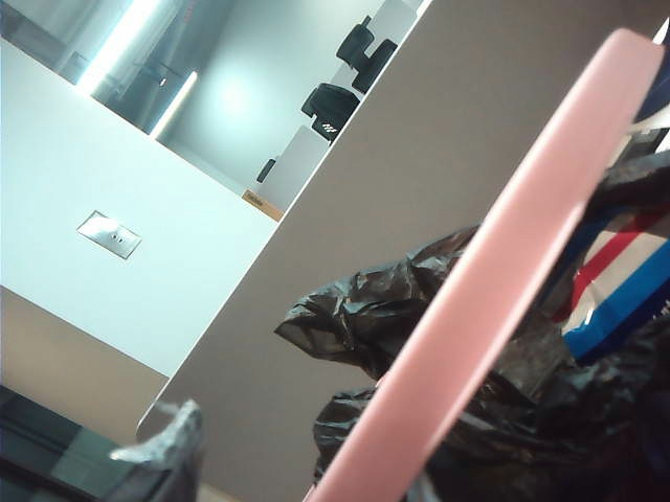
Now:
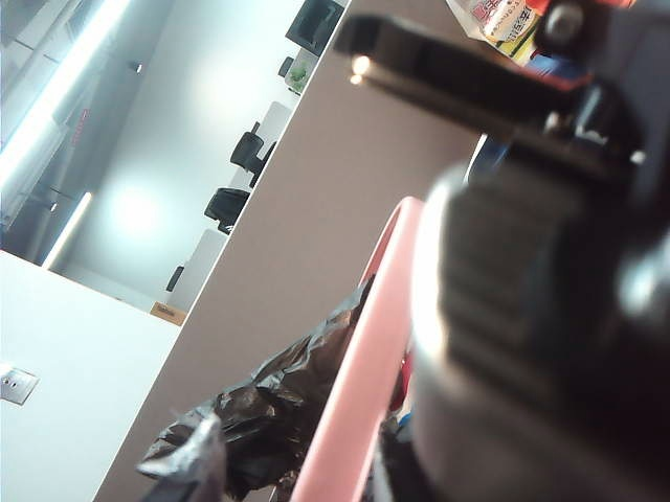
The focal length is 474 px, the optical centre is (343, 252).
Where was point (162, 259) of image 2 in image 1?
[255, 150]
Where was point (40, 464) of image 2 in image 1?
[137, 313]
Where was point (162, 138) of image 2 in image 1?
[270, 24]
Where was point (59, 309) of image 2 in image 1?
[164, 179]
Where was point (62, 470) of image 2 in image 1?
[155, 321]
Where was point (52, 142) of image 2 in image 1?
[167, 15]
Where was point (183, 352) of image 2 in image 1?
[285, 236]
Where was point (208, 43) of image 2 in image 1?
out of view
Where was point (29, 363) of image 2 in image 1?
[135, 224]
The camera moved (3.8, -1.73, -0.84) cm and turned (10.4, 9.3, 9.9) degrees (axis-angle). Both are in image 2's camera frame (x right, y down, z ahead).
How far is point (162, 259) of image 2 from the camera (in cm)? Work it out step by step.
Same point in image 1: (255, 150)
Lens distortion: small
With the camera's turn undone = (255, 150) rotated by (-10.4, -9.3, -9.9) degrees = (165, 258)
Disparity in x = 165 - 162 = 3 px, too small to triangulate
Depth ≈ 555.7 cm
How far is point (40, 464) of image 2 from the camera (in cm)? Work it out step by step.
Same point in image 1: (137, 313)
Lens distortion: small
With the camera's turn undone = (137, 313) rotated by (-10.4, -9.3, -9.9) degrees = (48, 461)
Disparity in x = 48 - 40 = 8 px, too small to triangulate
Depth ≈ 164.1 cm
